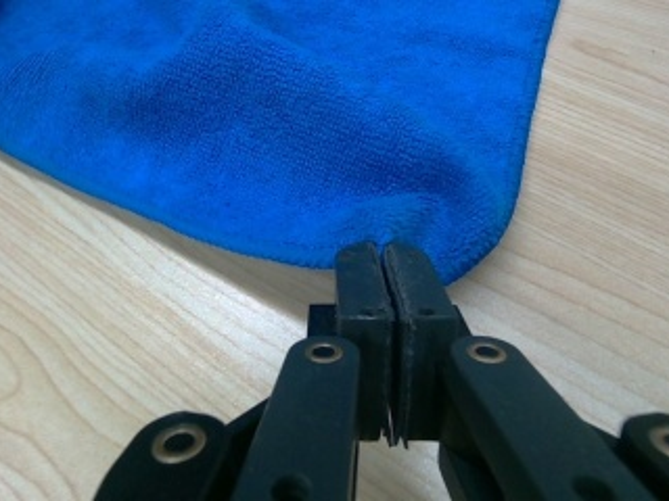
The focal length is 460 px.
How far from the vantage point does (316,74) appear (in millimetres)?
151

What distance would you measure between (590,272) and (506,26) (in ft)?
0.367

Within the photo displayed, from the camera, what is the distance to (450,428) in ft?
0.232

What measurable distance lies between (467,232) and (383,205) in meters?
0.027

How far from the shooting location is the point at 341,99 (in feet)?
0.483

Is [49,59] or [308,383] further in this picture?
[49,59]

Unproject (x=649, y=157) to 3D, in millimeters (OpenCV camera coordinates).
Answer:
(107, -32, 153)

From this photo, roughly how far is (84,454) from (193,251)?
0.066 m

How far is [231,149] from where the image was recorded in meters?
0.163

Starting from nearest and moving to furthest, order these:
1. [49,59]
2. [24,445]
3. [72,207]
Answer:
[24,445] < [72,207] < [49,59]

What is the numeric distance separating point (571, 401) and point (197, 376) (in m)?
0.103

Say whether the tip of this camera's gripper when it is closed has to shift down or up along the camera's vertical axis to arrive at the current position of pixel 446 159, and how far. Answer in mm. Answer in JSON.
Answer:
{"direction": "up", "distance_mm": 34}

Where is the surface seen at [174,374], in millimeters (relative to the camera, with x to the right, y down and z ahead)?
(-47, 37, 133)

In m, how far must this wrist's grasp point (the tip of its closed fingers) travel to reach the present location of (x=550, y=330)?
0.056

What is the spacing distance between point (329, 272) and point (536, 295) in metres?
0.061

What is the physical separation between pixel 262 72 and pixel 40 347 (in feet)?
0.376

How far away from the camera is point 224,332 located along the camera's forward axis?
13.8cm

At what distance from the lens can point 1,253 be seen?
161mm

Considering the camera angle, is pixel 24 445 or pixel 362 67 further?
pixel 362 67

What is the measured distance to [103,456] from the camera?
12.4 centimetres

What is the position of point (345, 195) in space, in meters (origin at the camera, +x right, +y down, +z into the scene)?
(0.004, -0.018, 0.148)

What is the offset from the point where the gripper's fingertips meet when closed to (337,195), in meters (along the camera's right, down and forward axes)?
(-0.009, -0.024, 0.036)

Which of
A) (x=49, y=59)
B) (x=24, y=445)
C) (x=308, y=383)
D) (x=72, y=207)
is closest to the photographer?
(x=308, y=383)

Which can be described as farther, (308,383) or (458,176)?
(458,176)

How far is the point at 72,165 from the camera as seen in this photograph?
0.172 m

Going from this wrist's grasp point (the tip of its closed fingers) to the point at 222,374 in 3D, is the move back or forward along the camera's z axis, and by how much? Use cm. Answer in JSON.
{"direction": "forward", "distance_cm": 2.0}

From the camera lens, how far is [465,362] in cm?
6.7
